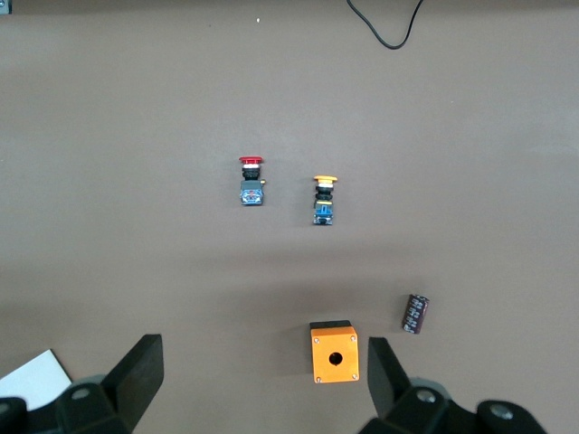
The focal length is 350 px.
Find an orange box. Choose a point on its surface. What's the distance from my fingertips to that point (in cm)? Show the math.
Where the fingertips would meet: at (268, 345), depth ~ 16.4 cm
Orange box: at (335, 338), depth ~ 55.6 cm
Ahead = object depth - fingertip depth = 55.6 - 16.4 = 39.2 cm
Right of the fingertips ~ 8.0 cm
Down from the fingertips ~ 13.2 cm
Straight-line distance = sqrt(ahead**2 + right**2 + down**2) = sqrt(39.2**2 + 8.0**2 + 13.2**2) = 42.1 cm
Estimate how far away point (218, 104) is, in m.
0.582
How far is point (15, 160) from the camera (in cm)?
58.2
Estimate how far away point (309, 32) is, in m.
0.576
